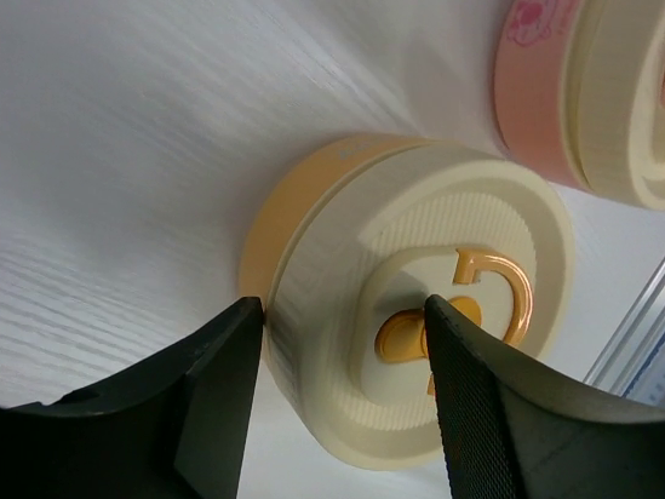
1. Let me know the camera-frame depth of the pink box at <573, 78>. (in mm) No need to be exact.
175
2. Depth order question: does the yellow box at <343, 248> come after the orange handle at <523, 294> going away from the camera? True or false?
False.
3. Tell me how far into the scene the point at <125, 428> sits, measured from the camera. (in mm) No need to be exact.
59
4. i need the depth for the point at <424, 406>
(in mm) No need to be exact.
165
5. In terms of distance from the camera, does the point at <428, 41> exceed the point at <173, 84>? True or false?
True.
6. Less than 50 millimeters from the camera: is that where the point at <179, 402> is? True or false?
False.
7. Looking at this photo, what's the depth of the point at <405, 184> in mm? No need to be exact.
128
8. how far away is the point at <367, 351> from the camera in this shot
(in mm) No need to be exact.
140
